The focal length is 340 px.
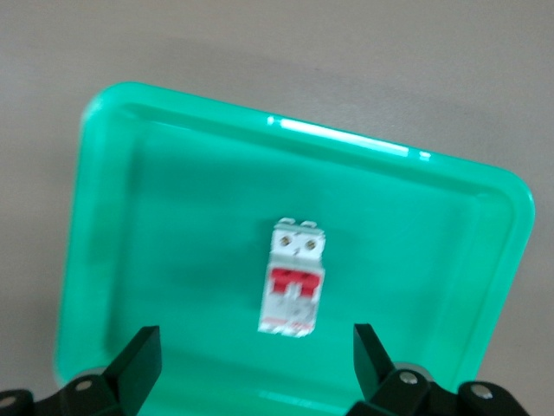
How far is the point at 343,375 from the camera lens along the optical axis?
294 millimetres

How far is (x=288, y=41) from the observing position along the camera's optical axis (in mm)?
247

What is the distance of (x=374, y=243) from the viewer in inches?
10.69

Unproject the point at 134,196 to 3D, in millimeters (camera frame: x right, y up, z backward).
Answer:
(-117, 11, -271)

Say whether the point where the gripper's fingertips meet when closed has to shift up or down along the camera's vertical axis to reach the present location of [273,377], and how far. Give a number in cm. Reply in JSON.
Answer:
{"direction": "down", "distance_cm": 8.9}

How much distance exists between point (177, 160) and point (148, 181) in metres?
0.029

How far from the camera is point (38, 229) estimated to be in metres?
0.279

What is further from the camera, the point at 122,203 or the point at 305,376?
the point at 305,376

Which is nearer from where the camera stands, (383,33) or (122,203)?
(383,33)

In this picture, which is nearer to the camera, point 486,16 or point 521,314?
point 486,16

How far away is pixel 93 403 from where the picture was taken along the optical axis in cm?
9.5

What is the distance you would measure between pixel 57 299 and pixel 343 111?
0.289 metres

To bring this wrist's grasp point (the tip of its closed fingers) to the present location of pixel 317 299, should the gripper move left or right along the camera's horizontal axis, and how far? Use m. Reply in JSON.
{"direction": "right", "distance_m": 0.035}

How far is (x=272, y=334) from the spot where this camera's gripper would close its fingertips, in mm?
134

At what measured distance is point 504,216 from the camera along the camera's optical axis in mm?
242

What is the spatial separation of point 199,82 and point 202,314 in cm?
18.9

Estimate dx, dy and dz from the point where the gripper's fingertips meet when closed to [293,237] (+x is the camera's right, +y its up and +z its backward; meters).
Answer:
(0.020, 0.041, -0.068)

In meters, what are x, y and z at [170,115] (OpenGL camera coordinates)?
(-0.081, 0.070, -0.249)

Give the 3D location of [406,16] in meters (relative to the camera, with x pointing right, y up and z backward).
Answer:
(0.093, 0.140, -0.241)

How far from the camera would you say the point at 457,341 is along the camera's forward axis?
26.7 centimetres

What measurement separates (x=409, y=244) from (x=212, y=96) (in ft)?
0.638

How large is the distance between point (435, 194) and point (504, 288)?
0.083m

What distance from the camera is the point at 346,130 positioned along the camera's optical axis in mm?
258

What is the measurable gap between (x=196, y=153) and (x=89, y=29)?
121 mm

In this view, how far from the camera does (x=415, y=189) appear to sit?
0.262 metres
